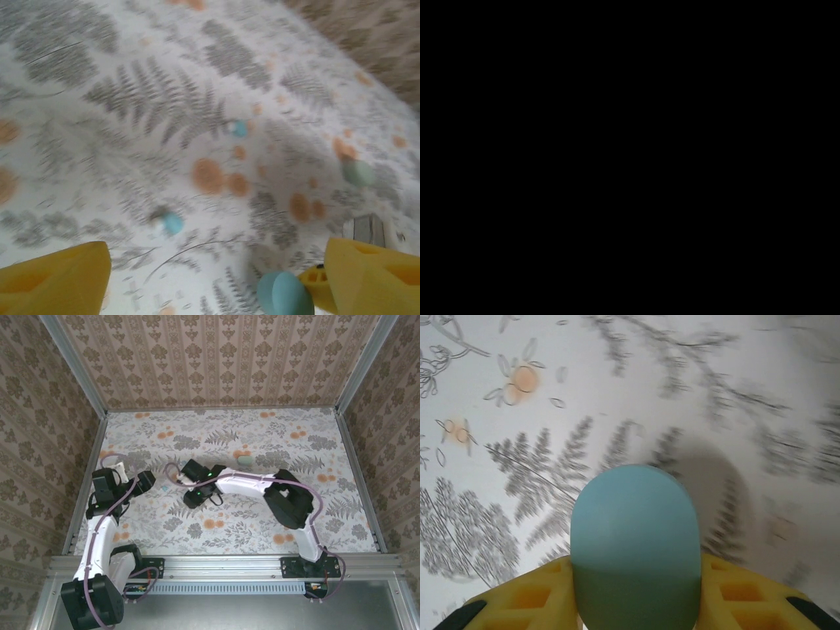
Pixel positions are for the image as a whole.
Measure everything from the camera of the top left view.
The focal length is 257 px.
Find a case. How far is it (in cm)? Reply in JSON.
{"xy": [286, 296], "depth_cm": 22.3}
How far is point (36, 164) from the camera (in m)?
0.186
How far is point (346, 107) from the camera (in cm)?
51.3
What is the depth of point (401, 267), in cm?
6.8
